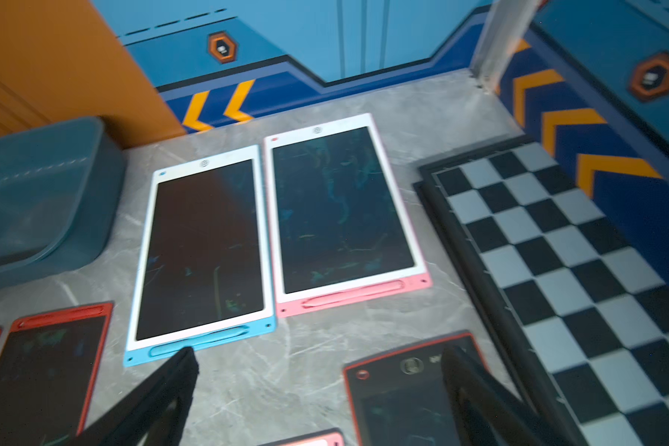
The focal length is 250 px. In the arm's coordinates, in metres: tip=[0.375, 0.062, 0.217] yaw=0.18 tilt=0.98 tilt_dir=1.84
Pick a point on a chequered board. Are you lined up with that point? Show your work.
Chequered board: at (599, 314)
Where the gripper would land if lowered straight down: (347, 365)
Error right in the image ≈ 0.239 m
Error up in the image ≈ 0.040 m
Image right, in the arm's axes = (cos(yaw), sin(yaw)) = (cos(0.18), sin(0.18)) = (0.984, 0.179)
Image up, in the arm's axes = (-sin(yaw), cos(yaw)) = (-0.179, 0.984)
Move = error right × image right + error up × image up = 0.239 × (0.984, 0.179) + 0.040 × (-0.179, 0.984) = (0.228, 0.082) m
Target = tip + move = (0.375, 0.062) + (0.228, 0.082) = (0.603, 0.144) m
Length of the move = √(0.228² + 0.082²) = 0.242 m
Lined up (within 0.02 m)? 0.242 ≥ 0.02, so no
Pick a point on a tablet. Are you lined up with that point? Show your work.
Tablet: at (346, 254)
Where the gripper would land if lowered straight down: (347, 365)
Error right in the image ≈ 0.004 m
Error up in the image ≈ 0.119 m
Image right, in the arm's axes = (cos(yaw), sin(yaw)) = (cos(0.18), sin(0.18)) = (0.984, 0.179)
Image up, in the arm's axes = (-sin(yaw), cos(yaw)) = (-0.179, 0.984)
Move = error right × image right + error up × image up = 0.004 × (0.984, 0.179) + 0.119 × (-0.179, 0.984) = (-0.017, 0.118) m
Target = tip + move = (0.375, 0.062) + (-0.017, 0.118) = (0.358, 0.180) m
Length of the move = √((-0.017)² + 0.118²) = 0.119 m
Lined up (within 0.02 m)? 0.119 ≥ 0.02, so no
